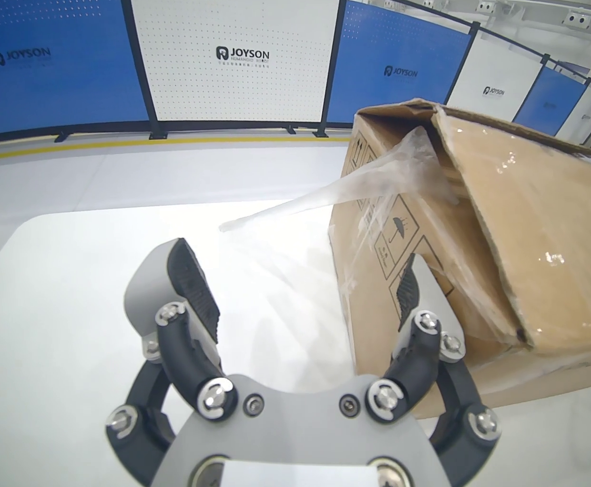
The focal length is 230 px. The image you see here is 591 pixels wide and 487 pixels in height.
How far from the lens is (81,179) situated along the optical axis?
4.646ft

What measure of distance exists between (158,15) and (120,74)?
0.481 metres

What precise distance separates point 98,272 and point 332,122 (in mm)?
2516

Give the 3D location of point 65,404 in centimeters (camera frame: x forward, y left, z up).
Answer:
(16.8, 18.5, -12.9)

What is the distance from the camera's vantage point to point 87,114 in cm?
167.8

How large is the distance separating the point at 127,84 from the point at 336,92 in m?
1.719

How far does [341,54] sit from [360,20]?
27.9 cm

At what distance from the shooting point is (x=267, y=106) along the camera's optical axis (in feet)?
6.725

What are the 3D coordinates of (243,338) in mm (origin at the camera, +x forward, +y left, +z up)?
(232, 53, -97)

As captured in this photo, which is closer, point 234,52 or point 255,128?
point 234,52

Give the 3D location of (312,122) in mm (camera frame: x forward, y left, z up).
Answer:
(2268, -169, 1218)

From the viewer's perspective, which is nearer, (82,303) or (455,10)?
(82,303)

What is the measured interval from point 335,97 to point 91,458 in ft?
8.531

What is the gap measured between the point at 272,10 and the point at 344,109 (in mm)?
1025

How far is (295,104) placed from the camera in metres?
2.098

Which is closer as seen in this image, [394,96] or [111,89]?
[111,89]

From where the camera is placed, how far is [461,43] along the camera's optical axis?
2.009 meters

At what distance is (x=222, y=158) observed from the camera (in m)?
1.783

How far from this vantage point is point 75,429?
15.7cm

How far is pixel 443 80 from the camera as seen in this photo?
2252mm

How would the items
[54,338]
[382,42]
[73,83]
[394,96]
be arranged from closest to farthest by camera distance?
[54,338] → [73,83] → [382,42] → [394,96]

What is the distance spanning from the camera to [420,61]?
2.075 meters

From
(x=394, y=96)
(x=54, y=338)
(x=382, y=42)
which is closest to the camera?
(x=54, y=338)
